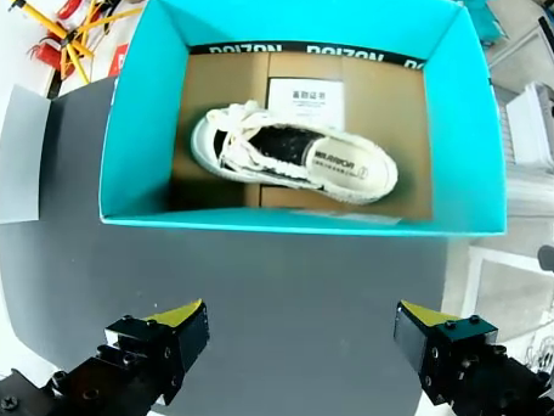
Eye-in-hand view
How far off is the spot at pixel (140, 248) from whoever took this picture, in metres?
0.368
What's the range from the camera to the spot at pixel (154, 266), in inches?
14.4
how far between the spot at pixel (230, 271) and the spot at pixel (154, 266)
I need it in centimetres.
12.7
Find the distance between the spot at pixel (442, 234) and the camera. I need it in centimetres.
18.0
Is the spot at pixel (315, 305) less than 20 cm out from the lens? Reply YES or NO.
NO
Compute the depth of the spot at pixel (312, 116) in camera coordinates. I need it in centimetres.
34.5
